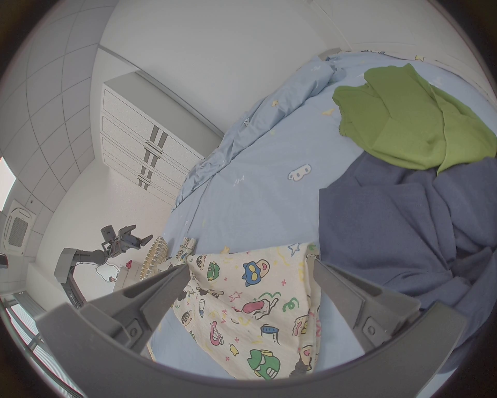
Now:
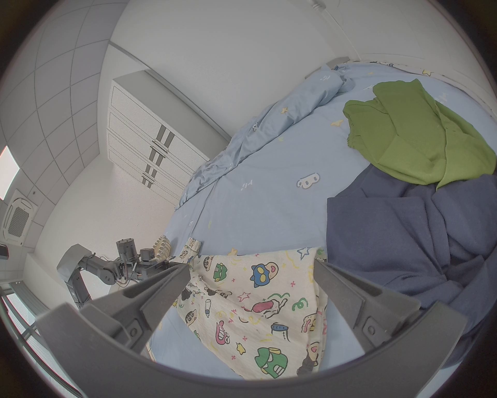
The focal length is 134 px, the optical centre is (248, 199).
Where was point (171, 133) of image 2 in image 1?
[164, 133]
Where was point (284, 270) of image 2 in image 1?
[275, 268]
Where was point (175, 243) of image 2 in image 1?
[172, 243]
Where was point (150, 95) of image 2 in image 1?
[142, 96]
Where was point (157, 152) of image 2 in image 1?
[151, 153]
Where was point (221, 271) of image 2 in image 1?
[214, 270]
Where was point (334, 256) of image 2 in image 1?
[327, 252]
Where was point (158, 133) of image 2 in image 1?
[151, 134]
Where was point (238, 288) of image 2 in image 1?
[230, 287]
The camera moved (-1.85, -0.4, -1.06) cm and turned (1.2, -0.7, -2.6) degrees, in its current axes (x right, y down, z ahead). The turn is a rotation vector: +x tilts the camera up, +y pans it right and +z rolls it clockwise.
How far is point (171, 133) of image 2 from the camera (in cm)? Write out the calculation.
Match in image 1: (164, 133)
Lens distortion: too large to triangulate
Depth by eye ≈ 121.1 cm
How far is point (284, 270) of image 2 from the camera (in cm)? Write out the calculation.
Match in image 1: (275, 268)
Lens distortion: too large to triangulate
Depth by eye ≈ 18.8 cm
